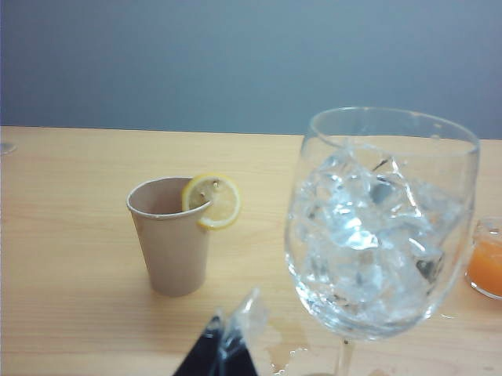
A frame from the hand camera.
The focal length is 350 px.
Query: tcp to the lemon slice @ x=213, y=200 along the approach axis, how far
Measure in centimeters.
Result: 19.4 cm
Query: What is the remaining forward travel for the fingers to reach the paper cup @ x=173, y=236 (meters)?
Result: 0.170 m
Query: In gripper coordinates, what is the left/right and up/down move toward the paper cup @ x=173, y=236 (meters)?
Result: left: 0.061 m, then down: 0.095 m
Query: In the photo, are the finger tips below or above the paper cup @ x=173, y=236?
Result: below
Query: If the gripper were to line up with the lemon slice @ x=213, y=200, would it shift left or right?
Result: left
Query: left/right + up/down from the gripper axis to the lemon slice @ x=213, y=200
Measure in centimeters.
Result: left: 3.0 cm, then down: 7.5 cm
